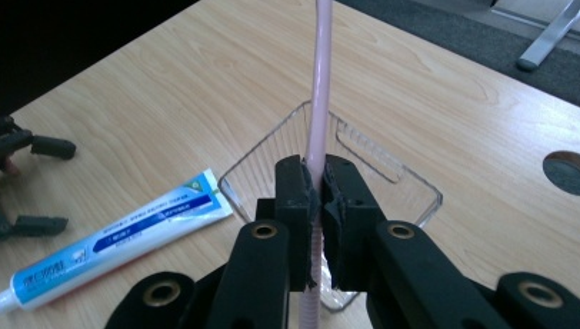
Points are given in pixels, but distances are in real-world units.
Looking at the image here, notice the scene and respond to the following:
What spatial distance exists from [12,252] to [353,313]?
0.34 meters

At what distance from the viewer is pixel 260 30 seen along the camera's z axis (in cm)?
45.6

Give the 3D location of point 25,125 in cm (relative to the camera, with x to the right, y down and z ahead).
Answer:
(-35.2, -5.2, 40.4)

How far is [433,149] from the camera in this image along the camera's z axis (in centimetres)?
32.5

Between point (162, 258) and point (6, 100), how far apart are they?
0.56 m

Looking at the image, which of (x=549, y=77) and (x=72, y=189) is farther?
(x=549, y=77)

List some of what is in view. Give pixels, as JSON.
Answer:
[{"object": "clear cup", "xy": [413, 186]}, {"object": "pink toothbrush", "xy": [319, 85]}]

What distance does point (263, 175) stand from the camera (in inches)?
9.34

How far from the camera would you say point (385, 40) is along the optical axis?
16.47 inches

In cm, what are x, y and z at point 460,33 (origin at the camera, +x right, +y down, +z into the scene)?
(71.9, -55.1, 130.7)

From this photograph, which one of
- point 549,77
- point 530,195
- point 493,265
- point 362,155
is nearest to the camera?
point 362,155

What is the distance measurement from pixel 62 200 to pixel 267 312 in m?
0.38

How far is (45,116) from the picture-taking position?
408 millimetres

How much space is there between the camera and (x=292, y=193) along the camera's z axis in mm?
79

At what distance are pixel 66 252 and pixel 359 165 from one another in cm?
26.2

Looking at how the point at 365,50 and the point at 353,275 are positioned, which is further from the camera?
the point at 365,50

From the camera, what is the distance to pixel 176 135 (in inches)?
14.51

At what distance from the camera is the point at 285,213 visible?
74 millimetres
